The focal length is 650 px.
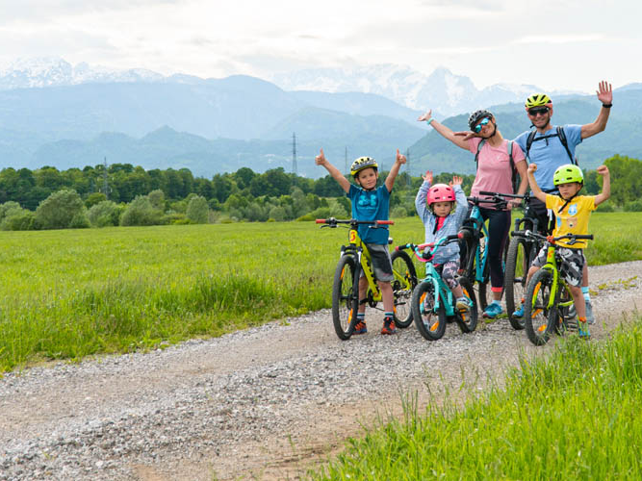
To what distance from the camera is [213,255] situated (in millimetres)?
27370

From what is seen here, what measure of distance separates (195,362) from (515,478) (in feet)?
15.9

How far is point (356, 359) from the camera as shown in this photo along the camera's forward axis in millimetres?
7227

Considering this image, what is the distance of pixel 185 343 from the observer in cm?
848

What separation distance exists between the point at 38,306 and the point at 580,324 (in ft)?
23.4

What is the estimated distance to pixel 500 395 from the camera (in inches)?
182

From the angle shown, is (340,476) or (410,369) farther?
(410,369)

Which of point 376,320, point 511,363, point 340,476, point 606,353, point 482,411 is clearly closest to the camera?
point 340,476

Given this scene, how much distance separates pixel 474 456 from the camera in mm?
3567

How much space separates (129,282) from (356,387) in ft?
18.3

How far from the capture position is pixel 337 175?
28.8 ft

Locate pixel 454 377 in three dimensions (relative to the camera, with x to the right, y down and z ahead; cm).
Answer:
(126, 130, 623)

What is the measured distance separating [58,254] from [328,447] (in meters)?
28.2

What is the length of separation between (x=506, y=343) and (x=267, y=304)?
4.21 meters

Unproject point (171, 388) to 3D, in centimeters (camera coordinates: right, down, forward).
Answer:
(-148, 146, 644)

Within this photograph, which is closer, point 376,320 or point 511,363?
point 511,363

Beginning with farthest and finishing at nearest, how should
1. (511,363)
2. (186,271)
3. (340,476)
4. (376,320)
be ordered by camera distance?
(186,271)
(376,320)
(511,363)
(340,476)

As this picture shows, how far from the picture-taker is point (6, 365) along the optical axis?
286 inches

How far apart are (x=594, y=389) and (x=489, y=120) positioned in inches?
194

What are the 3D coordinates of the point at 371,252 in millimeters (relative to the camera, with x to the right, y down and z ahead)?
(670, 162, 8807)

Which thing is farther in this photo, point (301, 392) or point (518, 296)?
point (518, 296)

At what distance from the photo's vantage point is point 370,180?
8720 mm

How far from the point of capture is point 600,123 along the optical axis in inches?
335
